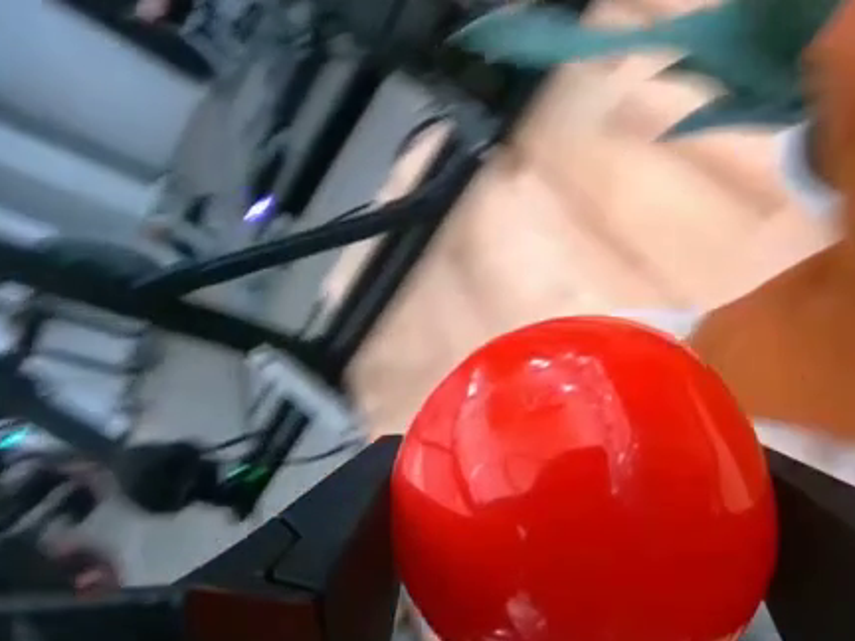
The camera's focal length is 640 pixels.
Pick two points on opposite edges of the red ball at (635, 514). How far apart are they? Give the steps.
True size ~ 5.1 cm
Opposite edges: (392, 514), (774, 514)
Apparent size = 774 - 392 = 382 px
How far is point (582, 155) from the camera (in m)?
0.554
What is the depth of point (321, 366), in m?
0.764
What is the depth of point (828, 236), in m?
0.365
